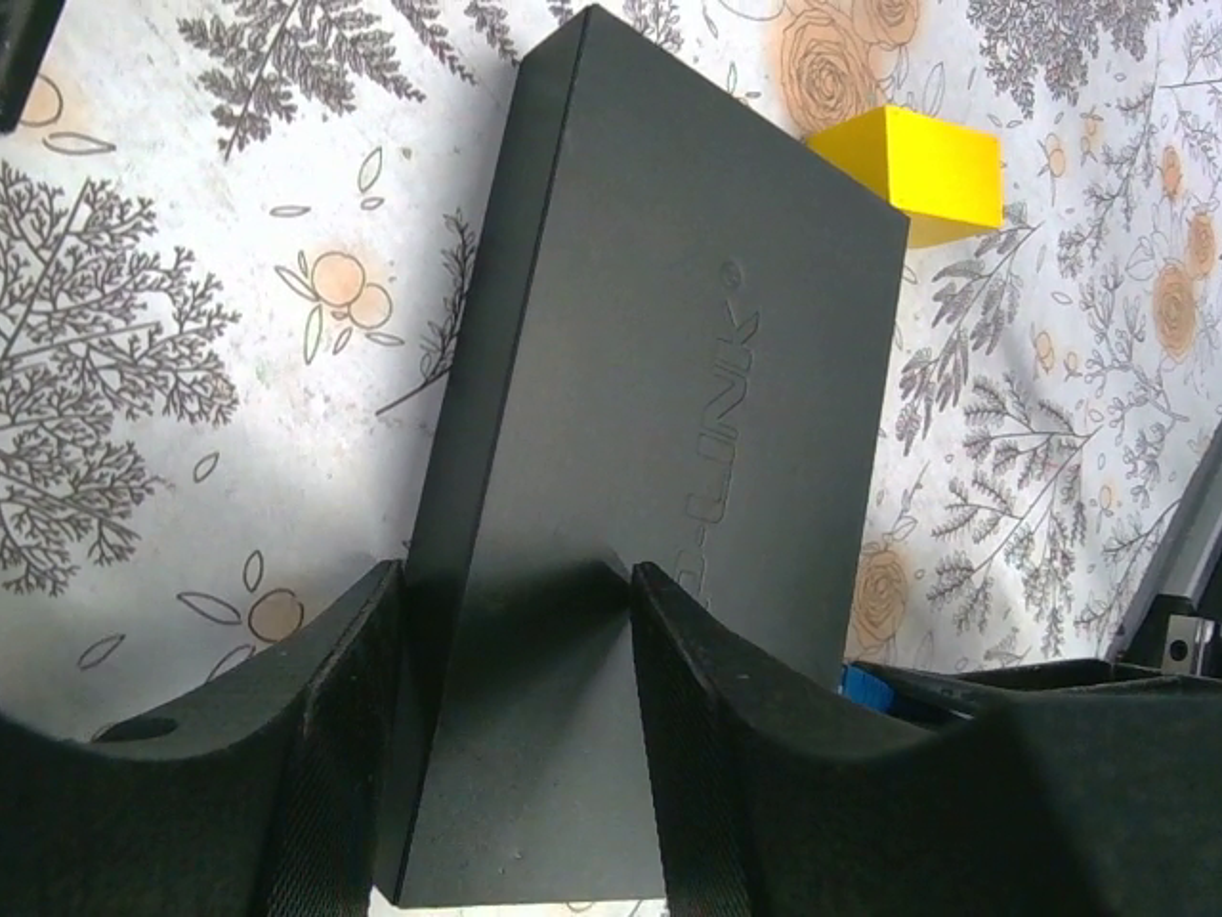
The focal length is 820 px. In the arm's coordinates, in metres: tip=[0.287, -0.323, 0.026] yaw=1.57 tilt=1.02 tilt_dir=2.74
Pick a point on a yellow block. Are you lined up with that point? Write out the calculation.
Yellow block: pixel (927, 163)
Going straight down, the gripper lands at: (522, 570)
Offset right in the picture ≈ 0.111 m
Offset up in the picture ≈ 0.096 m
Picture right, in the arm's axes = (cos(yaw), sin(yaw)) = (cos(1.57), sin(1.57)) = (0.001, 1.000)
Picture up, in the arm's axes = (-sin(yaw), cos(yaw)) = (-1.000, 0.001)
Move = offset right × picture right + offset up × picture up = 0.111 × (0.001, 1.000) + 0.096 × (-1.000, 0.001) = (-0.096, 0.111) m
Target = tip + move = (0.287, -0.323) + (-0.096, 0.111) = (0.191, -0.212) m
Length of the move = √((-0.096)² + 0.111²) = 0.147 m
Lined up (within 0.02 m)? 0.147 ≥ 0.02, so no
